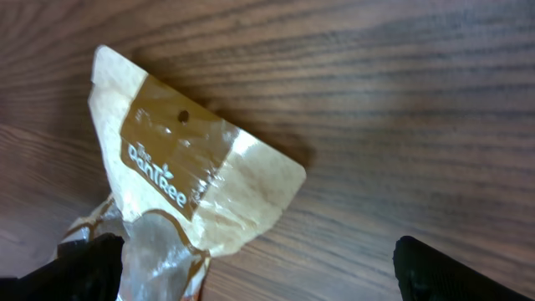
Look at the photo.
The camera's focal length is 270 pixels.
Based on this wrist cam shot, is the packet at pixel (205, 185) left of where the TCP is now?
Yes.
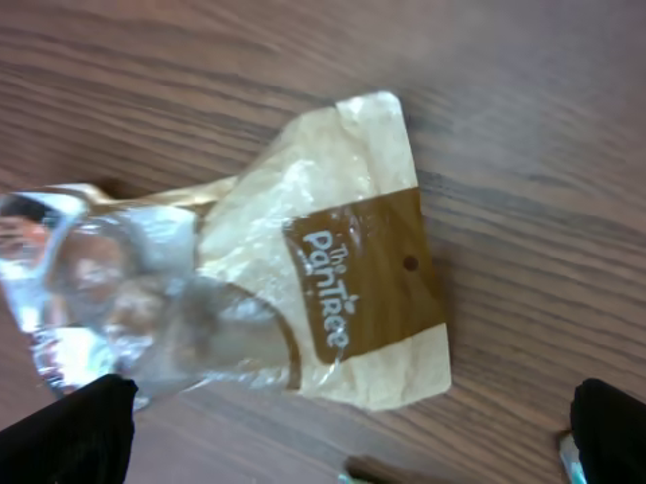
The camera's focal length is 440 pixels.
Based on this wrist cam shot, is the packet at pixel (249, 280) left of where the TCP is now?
Yes.
